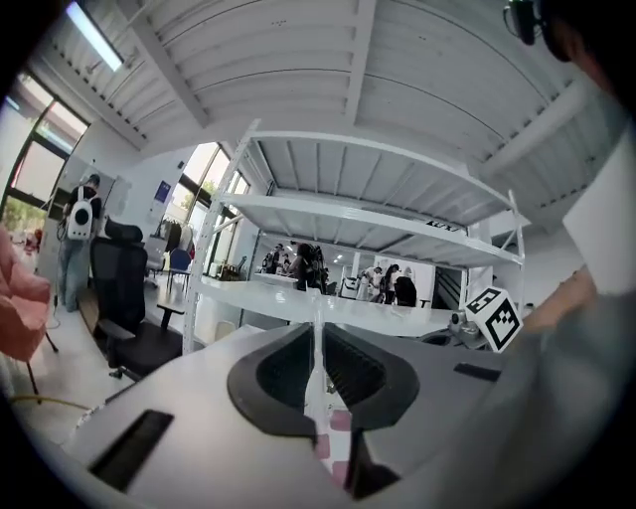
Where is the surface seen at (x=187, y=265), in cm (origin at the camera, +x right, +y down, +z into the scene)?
(-260.3, 27.8, 246.4)

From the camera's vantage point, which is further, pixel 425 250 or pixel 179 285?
pixel 179 285

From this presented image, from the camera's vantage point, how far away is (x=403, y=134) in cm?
122.9

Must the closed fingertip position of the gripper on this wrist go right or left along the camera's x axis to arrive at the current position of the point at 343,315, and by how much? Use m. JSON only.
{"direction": "right", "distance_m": 0.091}

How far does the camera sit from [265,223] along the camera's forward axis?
94.9 cm

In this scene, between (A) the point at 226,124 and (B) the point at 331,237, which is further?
(A) the point at 226,124

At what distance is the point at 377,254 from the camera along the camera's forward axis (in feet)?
3.768

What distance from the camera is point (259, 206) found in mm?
597

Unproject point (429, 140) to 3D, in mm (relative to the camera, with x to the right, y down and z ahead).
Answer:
(1261, -1250, 1215)

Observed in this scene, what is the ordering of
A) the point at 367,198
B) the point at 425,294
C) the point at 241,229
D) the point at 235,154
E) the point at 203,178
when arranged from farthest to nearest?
the point at 241,229 → the point at 203,178 → the point at 425,294 → the point at 367,198 → the point at 235,154

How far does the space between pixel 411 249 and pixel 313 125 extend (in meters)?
1.536

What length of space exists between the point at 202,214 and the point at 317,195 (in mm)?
4630

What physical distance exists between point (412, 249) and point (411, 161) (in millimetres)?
545

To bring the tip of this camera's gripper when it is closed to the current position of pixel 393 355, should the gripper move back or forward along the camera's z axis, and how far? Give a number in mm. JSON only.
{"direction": "back", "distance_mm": 50}

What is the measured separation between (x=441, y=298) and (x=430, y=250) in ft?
9.699

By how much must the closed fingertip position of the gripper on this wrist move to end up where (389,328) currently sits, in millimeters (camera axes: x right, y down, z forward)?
(269, 241, 400)

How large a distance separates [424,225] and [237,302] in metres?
0.842

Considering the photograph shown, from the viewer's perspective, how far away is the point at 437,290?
8.998 feet

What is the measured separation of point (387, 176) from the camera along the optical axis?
0.870 m

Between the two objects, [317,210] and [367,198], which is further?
[367,198]

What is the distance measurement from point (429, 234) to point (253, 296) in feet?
2.566

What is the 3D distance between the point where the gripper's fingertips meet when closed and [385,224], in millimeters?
553

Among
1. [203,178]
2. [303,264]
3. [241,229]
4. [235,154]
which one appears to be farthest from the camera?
[241,229]

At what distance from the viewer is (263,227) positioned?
3.478ft

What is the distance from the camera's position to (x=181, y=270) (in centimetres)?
227.5

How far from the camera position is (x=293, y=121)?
4.359 ft

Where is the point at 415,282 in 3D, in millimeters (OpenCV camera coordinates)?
(2439, 760, 3290)
